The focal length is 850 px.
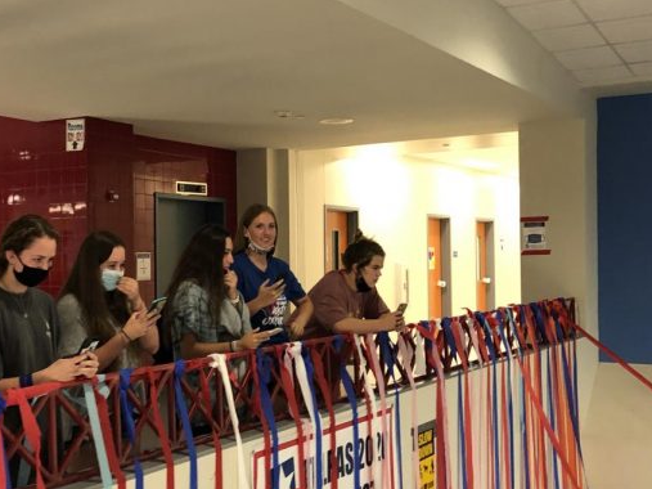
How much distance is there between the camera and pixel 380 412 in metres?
3.92

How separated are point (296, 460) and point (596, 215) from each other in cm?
539

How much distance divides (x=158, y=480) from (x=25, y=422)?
2.17 feet

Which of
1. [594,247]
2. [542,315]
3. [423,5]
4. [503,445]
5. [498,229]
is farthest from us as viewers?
[498,229]

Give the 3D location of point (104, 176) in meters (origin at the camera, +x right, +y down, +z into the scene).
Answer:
(-1.76, -0.54, 6.66)

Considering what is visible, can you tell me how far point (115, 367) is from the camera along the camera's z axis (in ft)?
10.8

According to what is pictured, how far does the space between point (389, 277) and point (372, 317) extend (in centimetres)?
625

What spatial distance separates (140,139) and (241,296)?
377cm

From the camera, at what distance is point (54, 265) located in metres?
6.76

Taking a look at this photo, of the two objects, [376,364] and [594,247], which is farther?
[594,247]

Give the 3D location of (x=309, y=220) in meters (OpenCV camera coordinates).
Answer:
(-0.18, -0.25, 8.96)

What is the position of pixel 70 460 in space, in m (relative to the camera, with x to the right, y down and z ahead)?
(-0.76, 0.64, 2.45)

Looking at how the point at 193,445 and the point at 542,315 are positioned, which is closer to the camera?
the point at 193,445

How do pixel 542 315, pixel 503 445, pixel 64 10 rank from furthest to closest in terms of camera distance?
pixel 542 315 → pixel 503 445 → pixel 64 10

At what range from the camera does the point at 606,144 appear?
7.96m

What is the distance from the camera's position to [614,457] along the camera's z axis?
683 cm

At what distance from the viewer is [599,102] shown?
8.00 meters

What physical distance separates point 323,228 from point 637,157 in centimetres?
321

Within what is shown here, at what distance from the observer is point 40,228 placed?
9.67 ft

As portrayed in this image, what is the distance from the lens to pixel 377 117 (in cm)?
688

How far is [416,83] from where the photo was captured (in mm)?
5502

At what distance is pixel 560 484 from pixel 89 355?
499 centimetres

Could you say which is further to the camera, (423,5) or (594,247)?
(594,247)
